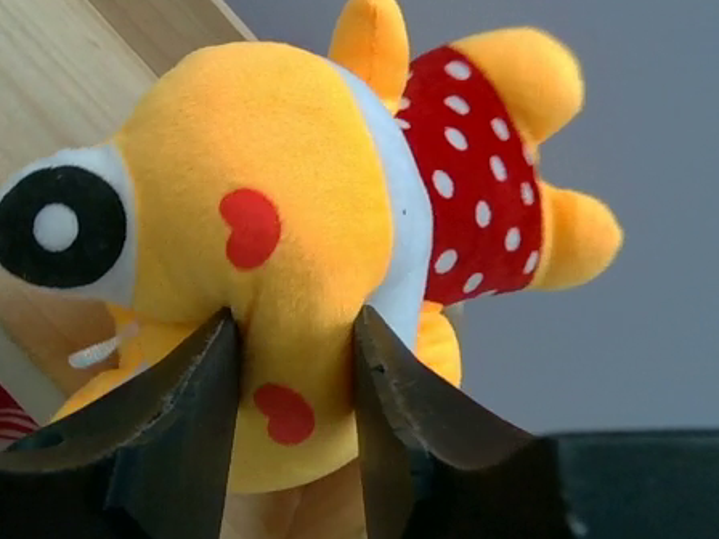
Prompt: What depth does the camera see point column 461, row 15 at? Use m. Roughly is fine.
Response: 0.38

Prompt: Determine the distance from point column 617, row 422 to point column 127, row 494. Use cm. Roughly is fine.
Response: 44

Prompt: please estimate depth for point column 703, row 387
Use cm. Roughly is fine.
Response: 42

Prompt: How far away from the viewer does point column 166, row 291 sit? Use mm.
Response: 130

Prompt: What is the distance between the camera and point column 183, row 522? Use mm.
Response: 92

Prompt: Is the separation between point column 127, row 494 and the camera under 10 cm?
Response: yep

